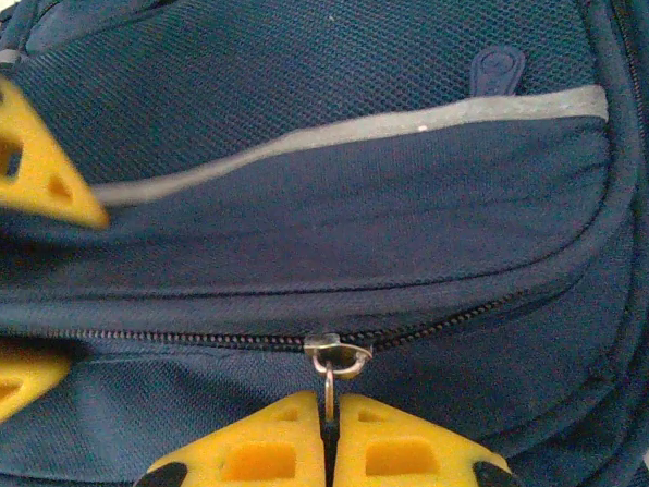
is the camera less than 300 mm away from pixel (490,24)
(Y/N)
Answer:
Y
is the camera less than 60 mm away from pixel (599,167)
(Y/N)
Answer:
N
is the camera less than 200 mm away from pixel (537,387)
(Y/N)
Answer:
Y
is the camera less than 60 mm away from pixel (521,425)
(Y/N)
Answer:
N
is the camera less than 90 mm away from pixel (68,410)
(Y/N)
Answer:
N
